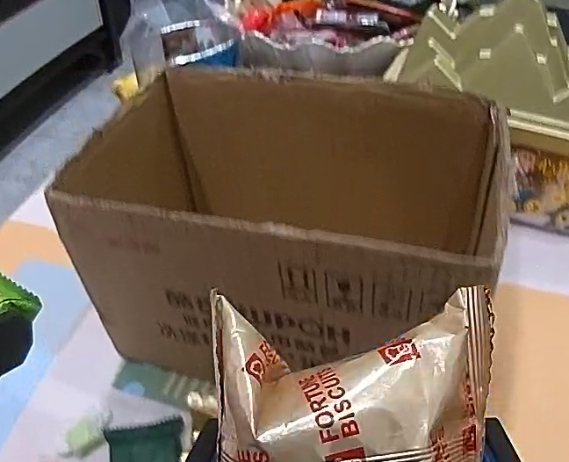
Which is farther out, the open cardboard box located at (274, 286) or the surface at (35, 389)? Format: JSON
Answer: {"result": "surface at (35, 389)"}
What depth would a depth sensor at the camera report for the surface at (41, 357)? (in centimetres) Format: JSON
Answer: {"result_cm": 38}
Which one is closer up, the surface at (348, 396) or the surface at (286, 19)? Format: JSON
Answer: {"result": "surface at (348, 396)"}
Nearer to camera: the surface at (164, 388), or the surface at (441, 392)? Format: JSON
Answer: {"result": "surface at (441, 392)"}
